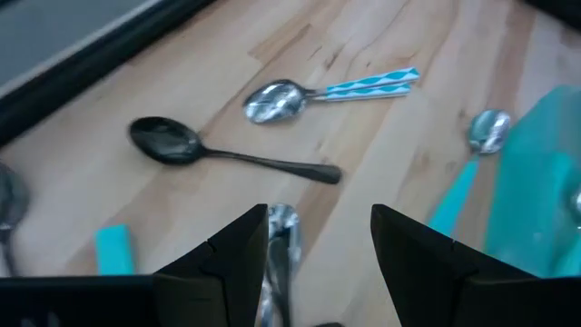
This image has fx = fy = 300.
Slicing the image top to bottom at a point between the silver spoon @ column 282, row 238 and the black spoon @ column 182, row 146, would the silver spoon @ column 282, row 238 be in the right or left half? right
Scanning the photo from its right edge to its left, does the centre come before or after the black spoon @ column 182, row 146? before
